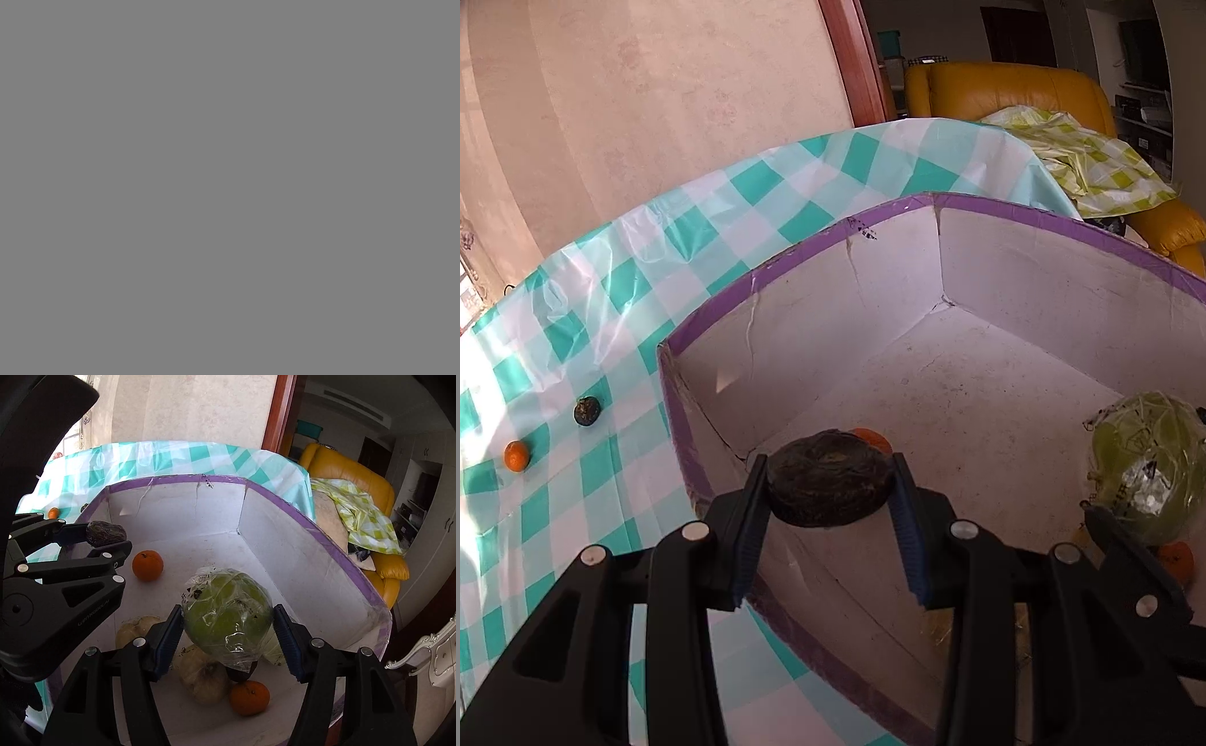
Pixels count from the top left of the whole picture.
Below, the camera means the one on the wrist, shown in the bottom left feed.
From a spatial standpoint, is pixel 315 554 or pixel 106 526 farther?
pixel 315 554

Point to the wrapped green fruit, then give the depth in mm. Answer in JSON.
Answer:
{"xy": [226, 613], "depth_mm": 93}

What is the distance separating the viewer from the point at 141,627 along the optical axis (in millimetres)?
144

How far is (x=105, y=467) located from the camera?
0.368 m

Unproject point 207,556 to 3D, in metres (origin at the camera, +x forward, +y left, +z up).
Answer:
(0.288, 0.036, 0.013)

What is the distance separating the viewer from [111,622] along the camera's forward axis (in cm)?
17.4

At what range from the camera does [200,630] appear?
9.3 centimetres

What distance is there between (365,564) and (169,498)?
3.055 feet

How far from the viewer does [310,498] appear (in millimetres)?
256

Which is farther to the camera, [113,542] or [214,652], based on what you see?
[113,542]

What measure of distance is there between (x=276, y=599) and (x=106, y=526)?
0.234 meters

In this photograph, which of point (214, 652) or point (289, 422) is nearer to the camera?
point (214, 652)

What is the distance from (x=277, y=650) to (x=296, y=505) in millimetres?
224

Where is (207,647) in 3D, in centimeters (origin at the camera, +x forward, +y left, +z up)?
(9.4, 1.2, -4.8)

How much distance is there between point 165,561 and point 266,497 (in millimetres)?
186

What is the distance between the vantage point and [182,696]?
0.435 ft

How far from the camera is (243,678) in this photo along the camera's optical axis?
135mm

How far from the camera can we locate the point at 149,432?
75.4 cm
